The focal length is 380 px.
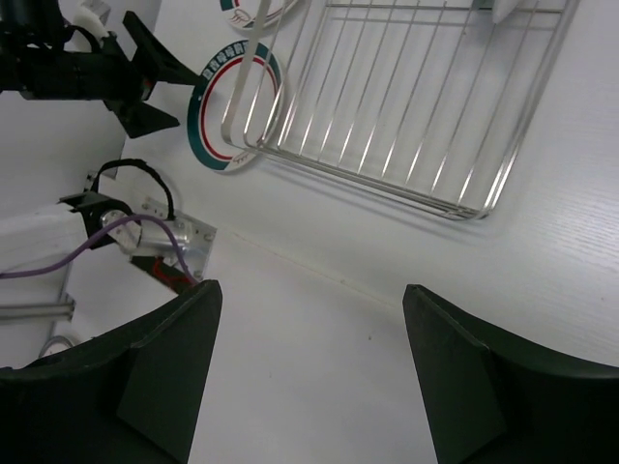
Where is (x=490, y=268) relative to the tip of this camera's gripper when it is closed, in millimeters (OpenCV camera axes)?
(174, 10, 224)

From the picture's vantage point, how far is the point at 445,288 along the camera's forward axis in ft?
1.296

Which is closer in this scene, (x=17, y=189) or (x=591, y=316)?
(x=591, y=316)

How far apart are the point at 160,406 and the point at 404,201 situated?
0.370m

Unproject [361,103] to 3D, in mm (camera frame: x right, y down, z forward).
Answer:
(55, -163, 466)

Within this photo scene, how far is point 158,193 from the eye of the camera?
672mm

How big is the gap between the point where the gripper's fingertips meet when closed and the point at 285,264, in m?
0.360

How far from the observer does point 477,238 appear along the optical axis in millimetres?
382

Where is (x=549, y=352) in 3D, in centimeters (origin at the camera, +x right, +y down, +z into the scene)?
(5.0, 2.5, 8.1)

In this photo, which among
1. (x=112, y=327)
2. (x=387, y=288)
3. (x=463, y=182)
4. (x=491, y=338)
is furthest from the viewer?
(x=112, y=327)

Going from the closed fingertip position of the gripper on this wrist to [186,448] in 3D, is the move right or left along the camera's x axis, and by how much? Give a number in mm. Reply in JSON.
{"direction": "left", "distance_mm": 36}

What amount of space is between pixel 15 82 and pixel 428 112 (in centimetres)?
44.4

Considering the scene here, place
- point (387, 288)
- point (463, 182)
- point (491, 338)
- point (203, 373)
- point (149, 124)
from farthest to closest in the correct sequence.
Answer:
point (149, 124) > point (387, 288) > point (463, 182) > point (203, 373) > point (491, 338)

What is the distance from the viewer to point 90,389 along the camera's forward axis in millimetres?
63

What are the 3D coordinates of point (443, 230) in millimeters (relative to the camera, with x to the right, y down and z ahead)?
(134, -6, 401)

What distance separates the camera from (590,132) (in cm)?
33.7

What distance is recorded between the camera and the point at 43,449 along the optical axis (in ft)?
0.186

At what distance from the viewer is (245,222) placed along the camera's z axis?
0.556 meters

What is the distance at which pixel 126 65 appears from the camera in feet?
1.531

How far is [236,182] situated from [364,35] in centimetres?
26.7

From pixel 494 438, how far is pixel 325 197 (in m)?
0.421

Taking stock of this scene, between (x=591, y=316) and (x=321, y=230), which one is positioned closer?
(x=591, y=316)

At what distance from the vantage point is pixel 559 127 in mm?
350

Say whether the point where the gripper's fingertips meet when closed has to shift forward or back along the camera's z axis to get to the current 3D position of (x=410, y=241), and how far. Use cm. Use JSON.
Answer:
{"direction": "forward", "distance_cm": 27.0}

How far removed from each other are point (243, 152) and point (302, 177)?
0.113m

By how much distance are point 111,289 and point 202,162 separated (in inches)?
12.95

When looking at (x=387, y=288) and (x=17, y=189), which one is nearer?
(x=387, y=288)
